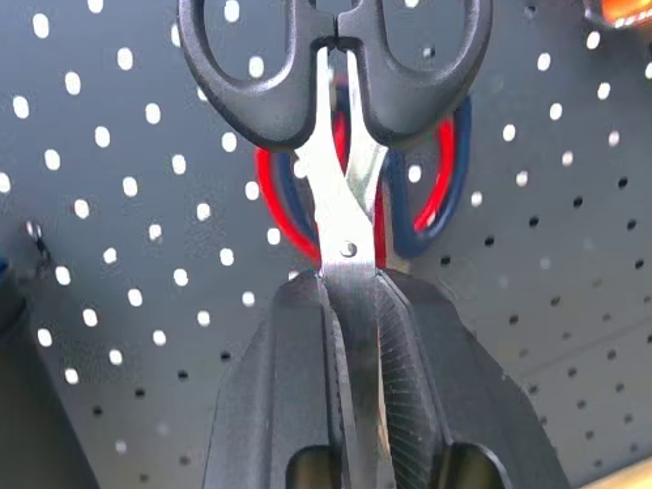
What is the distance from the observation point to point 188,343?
0.819 feet

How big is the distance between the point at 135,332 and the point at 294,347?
0.196 meters

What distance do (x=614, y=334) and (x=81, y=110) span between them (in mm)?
298

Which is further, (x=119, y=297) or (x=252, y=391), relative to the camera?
(x=119, y=297)

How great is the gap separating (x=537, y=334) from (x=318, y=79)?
23.4 centimetres

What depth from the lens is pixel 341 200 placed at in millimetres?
102

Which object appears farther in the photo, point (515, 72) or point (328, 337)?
point (515, 72)

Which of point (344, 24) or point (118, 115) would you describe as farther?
point (118, 115)

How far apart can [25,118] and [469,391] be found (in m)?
0.212

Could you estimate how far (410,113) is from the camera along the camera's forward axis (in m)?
0.096

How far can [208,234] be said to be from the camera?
231 millimetres

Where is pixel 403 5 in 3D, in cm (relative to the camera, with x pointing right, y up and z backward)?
(3.2, 9.9, -21.2)

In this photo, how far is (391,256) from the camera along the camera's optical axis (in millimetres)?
246

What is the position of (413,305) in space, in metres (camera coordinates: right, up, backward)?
(0.014, -0.010, -0.081)

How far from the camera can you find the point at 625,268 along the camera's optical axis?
0.913 feet

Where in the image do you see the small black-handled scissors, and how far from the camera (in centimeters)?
[273, 122], 9.6 centimeters

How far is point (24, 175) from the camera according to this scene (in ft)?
0.698

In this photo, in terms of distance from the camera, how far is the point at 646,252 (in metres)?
0.277
